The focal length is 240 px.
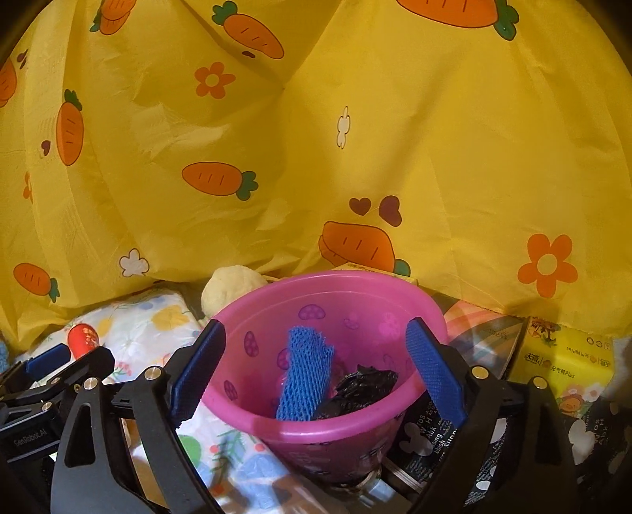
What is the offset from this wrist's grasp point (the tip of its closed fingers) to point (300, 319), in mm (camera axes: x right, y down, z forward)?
(-20, 49, 209)

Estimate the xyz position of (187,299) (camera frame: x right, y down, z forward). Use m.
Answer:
(-0.287, 0.092, 0.497)

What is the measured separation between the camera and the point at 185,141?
0.428 meters

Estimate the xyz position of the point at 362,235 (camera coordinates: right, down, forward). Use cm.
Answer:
(8.6, -4.1, 42.6)

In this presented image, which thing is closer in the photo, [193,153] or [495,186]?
[495,186]

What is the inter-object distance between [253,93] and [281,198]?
0.253 m

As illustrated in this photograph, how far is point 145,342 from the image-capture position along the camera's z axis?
1.052 feet

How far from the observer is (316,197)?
1.574 ft

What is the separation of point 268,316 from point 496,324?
0.303 meters

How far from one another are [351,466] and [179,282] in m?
0.490

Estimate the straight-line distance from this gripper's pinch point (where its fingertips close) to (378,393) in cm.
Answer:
13.1

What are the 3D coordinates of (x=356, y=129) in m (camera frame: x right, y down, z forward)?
(0.064, -0.196, 0.330)

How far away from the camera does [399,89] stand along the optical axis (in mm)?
253

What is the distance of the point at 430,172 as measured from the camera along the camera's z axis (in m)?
0.289

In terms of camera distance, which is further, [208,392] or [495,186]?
[495,186]

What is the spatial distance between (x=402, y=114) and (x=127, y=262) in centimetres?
53.1

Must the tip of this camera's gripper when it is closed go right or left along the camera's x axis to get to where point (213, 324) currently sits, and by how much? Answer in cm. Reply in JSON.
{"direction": "left", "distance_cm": 4.7}

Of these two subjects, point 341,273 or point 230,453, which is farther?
point 341,273

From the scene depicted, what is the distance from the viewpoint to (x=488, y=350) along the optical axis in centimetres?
21.4

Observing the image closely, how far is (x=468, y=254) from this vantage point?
284 mm

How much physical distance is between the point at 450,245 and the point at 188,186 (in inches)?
20.42

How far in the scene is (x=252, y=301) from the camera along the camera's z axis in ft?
0.991

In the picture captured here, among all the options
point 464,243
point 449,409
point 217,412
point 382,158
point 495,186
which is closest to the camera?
point 449,409

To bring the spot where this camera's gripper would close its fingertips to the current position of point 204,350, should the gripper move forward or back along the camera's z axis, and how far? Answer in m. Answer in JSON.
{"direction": "back", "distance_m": 0.043}

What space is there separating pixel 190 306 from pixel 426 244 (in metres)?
0.490

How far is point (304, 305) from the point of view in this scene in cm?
33.5

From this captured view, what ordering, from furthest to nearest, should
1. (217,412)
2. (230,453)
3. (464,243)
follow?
(464,243) → (230,453) → (217,412)
